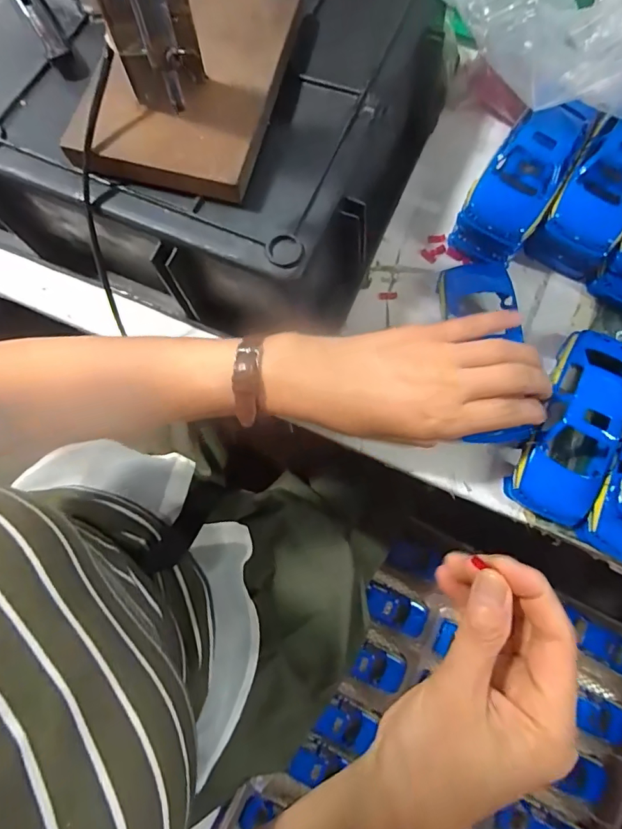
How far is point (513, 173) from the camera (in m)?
0.306
